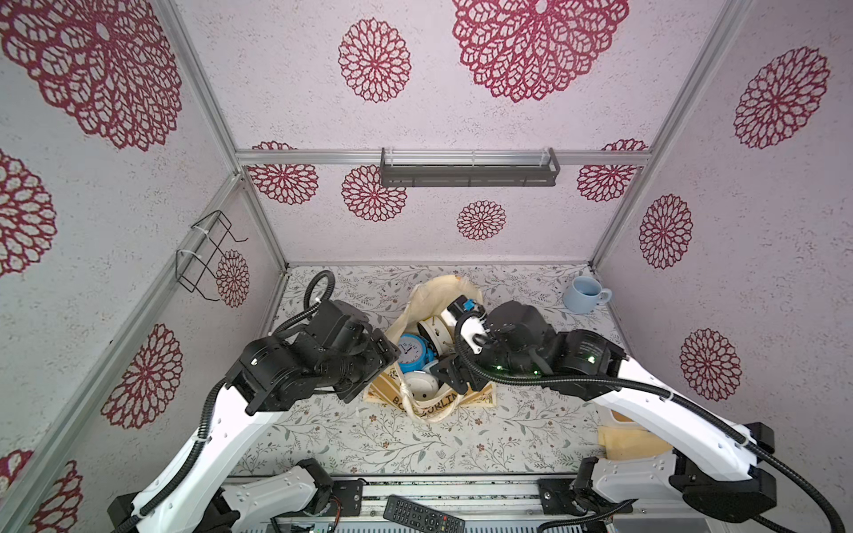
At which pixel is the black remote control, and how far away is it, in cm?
(397, 509), 72.3 cm
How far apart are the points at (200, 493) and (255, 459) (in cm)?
48.9
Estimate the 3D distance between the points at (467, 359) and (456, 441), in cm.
47.8
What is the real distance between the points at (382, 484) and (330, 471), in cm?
12.9
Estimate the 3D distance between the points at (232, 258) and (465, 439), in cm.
82.9
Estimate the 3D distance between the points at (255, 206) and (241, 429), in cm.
86.6
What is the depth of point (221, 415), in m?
0.376
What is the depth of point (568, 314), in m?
1.094
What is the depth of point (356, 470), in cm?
79.5
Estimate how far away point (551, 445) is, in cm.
83.0
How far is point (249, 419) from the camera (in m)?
0.369
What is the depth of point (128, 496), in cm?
38.9
